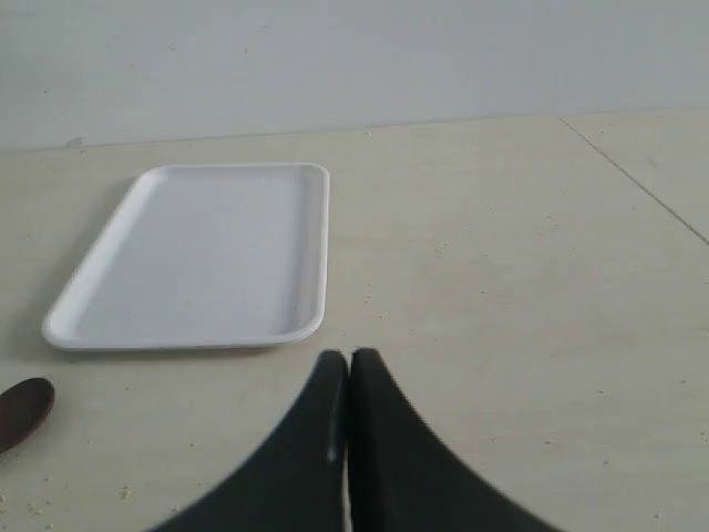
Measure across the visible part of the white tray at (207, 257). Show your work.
Real span ≈ 19.4 cm
Opposite edges: (85, 259), (326, 253)
Apparent span = √((326 - 85)² + (259 - 253)²) = 241 px
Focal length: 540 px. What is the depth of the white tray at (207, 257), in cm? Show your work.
Depth = focal length · real span / apparent span = 540 · 19.4 / 241 = 43.5 cm
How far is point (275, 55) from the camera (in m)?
0.61
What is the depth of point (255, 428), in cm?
32.0
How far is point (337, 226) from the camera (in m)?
0.49
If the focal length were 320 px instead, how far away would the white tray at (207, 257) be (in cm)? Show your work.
Depth = focal length · real span / apparent span = 320 · 19.4 / 241 = 25.8 cm
